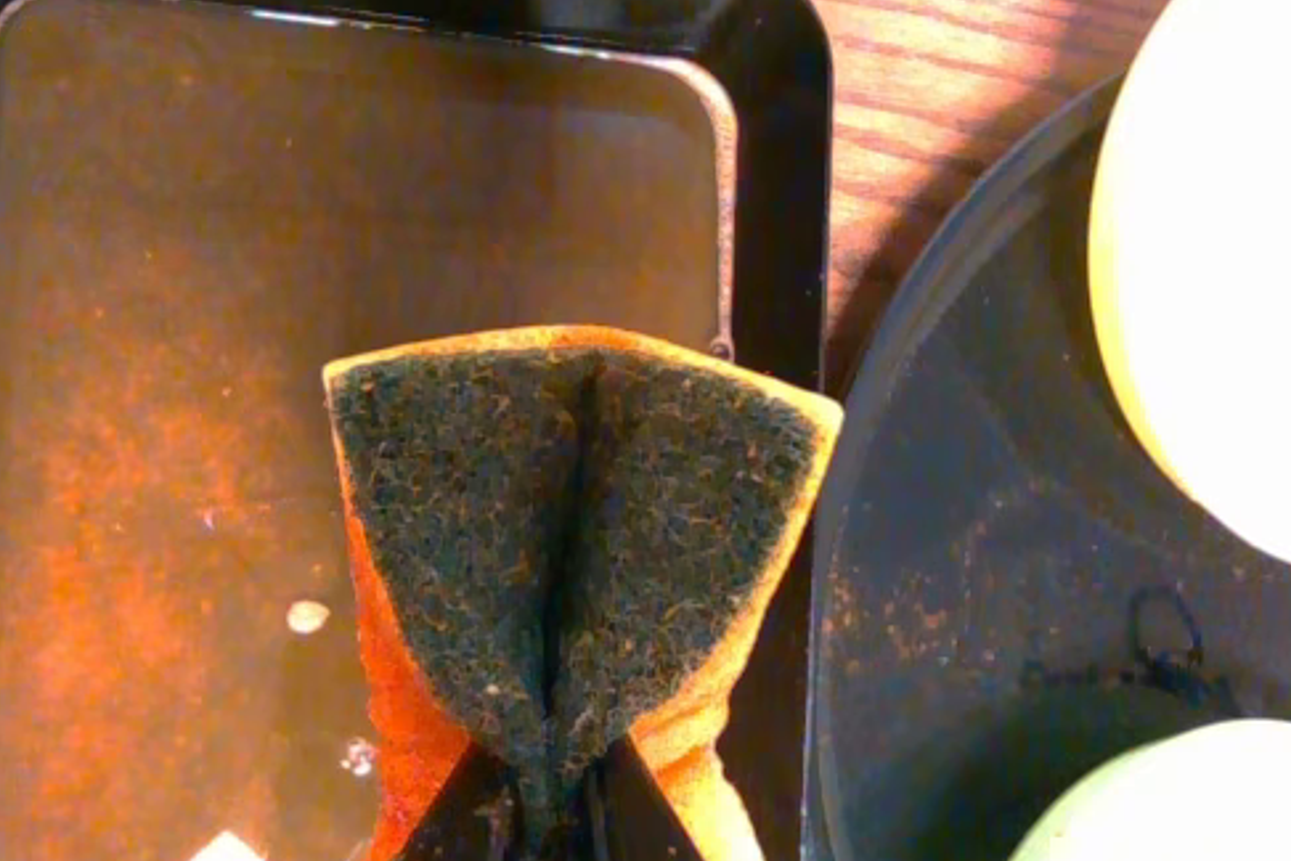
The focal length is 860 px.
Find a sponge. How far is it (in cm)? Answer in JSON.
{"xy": [584, 467], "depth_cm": 8.9}
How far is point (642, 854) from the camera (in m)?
0.065
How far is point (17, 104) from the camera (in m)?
0.190
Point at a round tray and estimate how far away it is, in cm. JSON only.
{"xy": [1056, 623], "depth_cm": 23.3}
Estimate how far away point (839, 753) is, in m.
0.220
